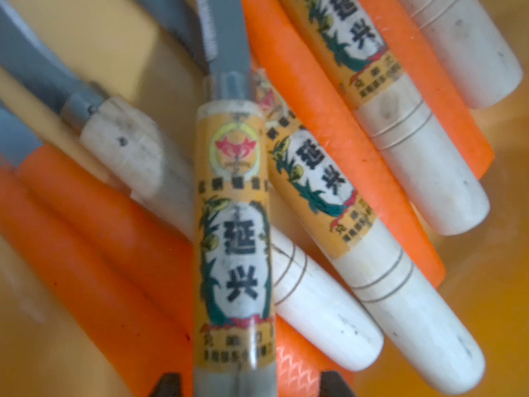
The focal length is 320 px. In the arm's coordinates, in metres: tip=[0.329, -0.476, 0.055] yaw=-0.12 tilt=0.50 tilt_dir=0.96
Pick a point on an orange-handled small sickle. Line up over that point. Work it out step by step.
Orange-handled small sickle: at (281, 50)
Going straight down, the gripper lands at: (248, 382)
Error right in the image ≈ 0.021 m
Error up in the image ≈ 0.104 m
Image right, in the arm's axes = (cos(yaw), sin(yaw)) = (cos(-0.12), sin(-0.12)) = (0.993, -0.120)
Image up, in the arm's axes = (-sin(yaw), cos(yaw)) = (0.120, 0.993)
Move = error right × image right + error up × image up = 0.021 × (0.993, -0.120) + 0.104 × (0.120, 0.993) = (0.033, 0.101) m
Target = tip + move = (0.329, -0.476) + (0.033, 0.101) = (0.362, -0.375) m
Length of the move = √(0.033² + 0.101²) = 0.106 m
Lined up before the move (within 0.02 m)? 0.106 ≥ 0.02, so no
